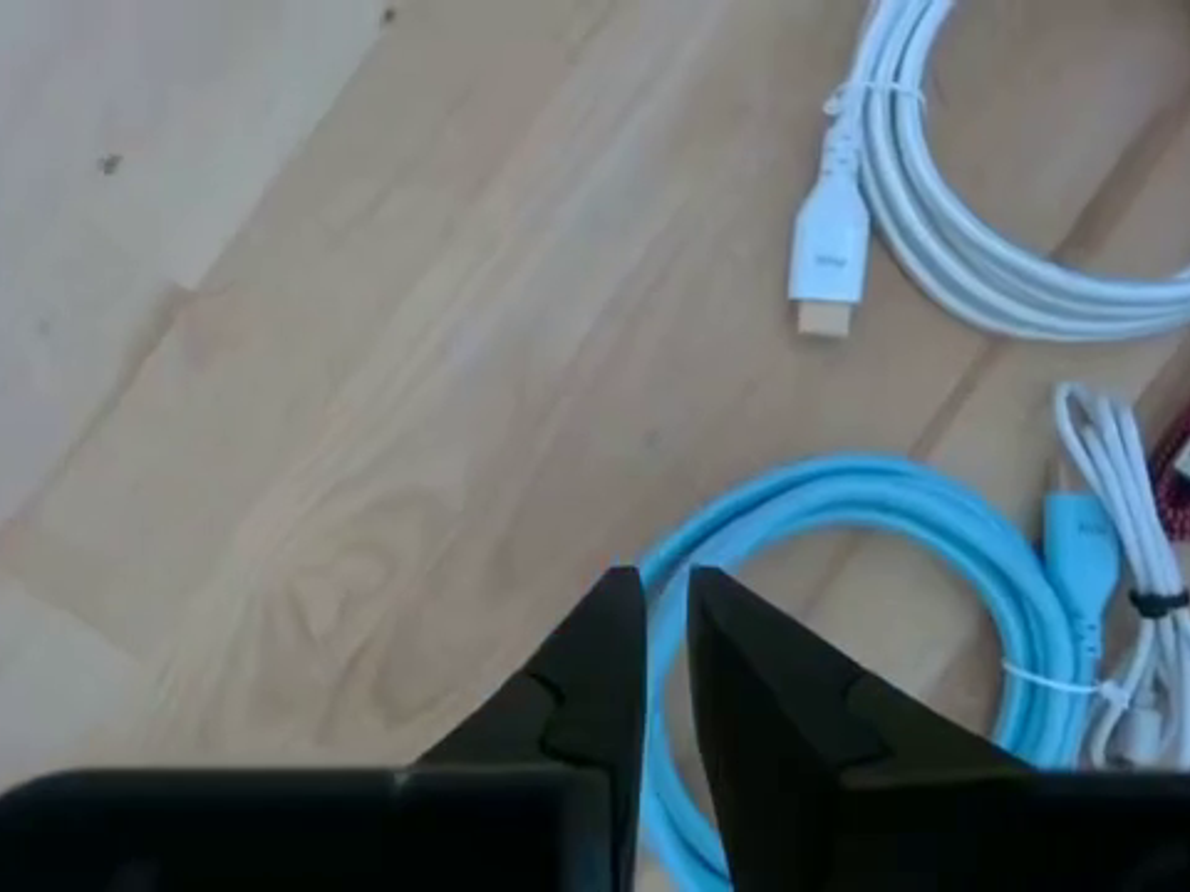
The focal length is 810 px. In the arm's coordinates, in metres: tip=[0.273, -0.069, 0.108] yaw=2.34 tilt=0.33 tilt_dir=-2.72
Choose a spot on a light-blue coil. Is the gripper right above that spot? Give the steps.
Light-blue coil: pixel (876, 536)
Going straight down, the gripper lands at: (576, 505)
Error right in the picture ≈ 0.086 m
Error up in the picture ≈ -0.010 m
Picture right, in the arm's axes = (cos(yaw), sin(yaw)) = (cos(2.34), sin(2.34)) = (-0.696, 0.718)
Picture up, in the arm's axes = (-sin(yaw), cos(yaw)) = (-0.718, -0.696)
Move = error right · picture right + error up · picture up = 0.086 · (-0.696, 0.718) + (-0.010) · (-0.718, -0.696) = (-0.053, 0.069) m
Goal = tip + move = (0.273, -0.069) + (-0.053, 0.069) = (0.220, 0.000) m
Length of the move = √((-0.053)² + 0.069²) = 0.087 m
Lined up (within 0.02 m)? 0.087 ≥ 0.02, so no
